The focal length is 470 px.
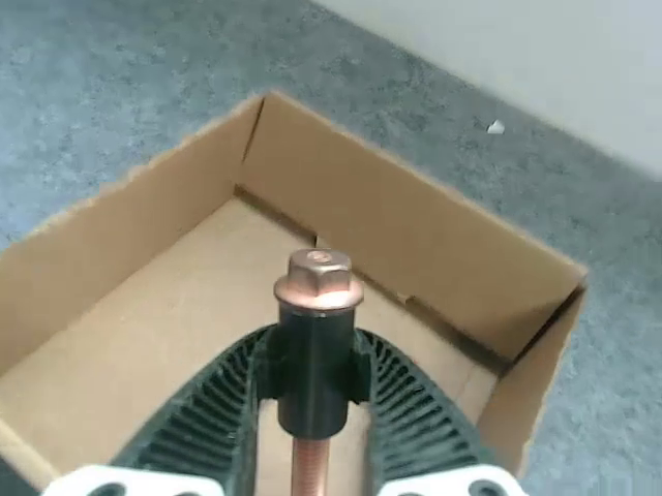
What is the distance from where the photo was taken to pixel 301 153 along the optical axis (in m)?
0.203

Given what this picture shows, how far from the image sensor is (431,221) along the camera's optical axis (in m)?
0.186

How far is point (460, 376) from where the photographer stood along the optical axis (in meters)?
0.193

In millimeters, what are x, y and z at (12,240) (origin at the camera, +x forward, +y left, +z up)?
(202, 143, 4)

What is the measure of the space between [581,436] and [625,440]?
0.019 m

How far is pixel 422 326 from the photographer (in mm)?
204

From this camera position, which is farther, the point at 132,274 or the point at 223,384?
the point at 132,274

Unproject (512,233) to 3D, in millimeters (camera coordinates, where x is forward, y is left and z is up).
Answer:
(173, -63, 6)

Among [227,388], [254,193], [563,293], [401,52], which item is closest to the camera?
[227,388]

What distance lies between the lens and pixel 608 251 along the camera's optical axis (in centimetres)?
24.8

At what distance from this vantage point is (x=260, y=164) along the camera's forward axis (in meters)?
0.215

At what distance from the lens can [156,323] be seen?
18.6 cm

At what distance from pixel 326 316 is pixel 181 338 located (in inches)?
4.08

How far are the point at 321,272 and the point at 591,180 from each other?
240 mm

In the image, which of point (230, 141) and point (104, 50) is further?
point (104, 50)

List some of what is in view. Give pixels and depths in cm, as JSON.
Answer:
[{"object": "open box", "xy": [136, 221], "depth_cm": 17.8}, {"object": "copper bolt", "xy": [319, 282], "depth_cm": 9.9}, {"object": "black sleeve", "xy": [311, 388], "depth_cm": 10.8}]

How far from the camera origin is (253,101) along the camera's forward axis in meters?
0.202

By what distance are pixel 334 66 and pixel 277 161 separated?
129mm
